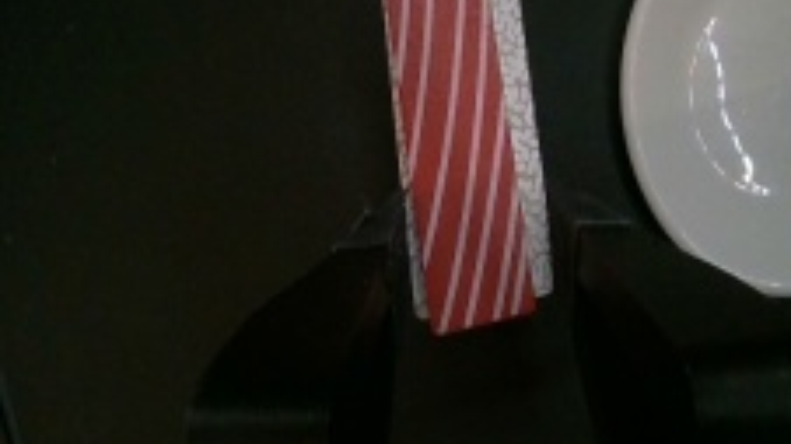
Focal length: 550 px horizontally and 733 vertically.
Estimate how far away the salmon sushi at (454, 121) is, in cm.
13.6
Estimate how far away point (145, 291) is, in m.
0.196
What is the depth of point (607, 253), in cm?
10.4
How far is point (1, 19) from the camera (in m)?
0.210
